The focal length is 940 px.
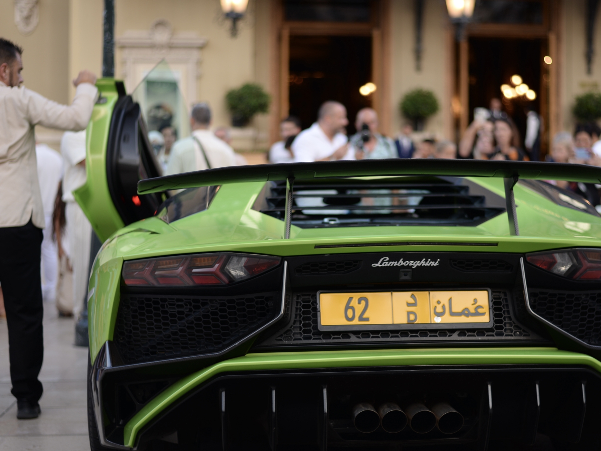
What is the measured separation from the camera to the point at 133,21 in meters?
14.6

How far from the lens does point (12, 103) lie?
4.71 metres

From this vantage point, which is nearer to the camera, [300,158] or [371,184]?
[371,184]

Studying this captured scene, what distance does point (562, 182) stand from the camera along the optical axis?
8978 mm

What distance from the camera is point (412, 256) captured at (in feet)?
10.1

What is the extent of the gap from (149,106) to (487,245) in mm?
3283

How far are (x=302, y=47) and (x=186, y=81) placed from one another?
2.30m

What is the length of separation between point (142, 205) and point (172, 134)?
2.08 metres

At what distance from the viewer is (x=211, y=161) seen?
7.72 meters

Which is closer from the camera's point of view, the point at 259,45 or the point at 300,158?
the point at 300,158

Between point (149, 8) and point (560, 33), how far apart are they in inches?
260

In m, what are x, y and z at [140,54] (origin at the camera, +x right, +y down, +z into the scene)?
(-2.45, -2.61, 14.70)

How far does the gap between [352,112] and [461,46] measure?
219 cm

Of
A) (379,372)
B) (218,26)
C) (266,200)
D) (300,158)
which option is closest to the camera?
(379,372)

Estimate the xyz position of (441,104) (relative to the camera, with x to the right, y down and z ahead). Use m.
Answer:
(2.26, -1.93, 15.11)

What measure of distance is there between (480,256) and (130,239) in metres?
1.28

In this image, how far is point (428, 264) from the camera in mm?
3079

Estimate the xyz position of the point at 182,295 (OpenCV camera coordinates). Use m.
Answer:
(-0.39, 0.23, 3.13)

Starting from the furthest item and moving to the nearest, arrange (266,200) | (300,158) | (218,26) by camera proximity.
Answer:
(218,26), (300,158), (266,200)

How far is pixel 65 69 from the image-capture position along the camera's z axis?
1598cm

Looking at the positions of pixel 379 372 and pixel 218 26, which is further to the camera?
pixel 218 26

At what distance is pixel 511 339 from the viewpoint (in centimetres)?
310

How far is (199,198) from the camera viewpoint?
4.04 meters
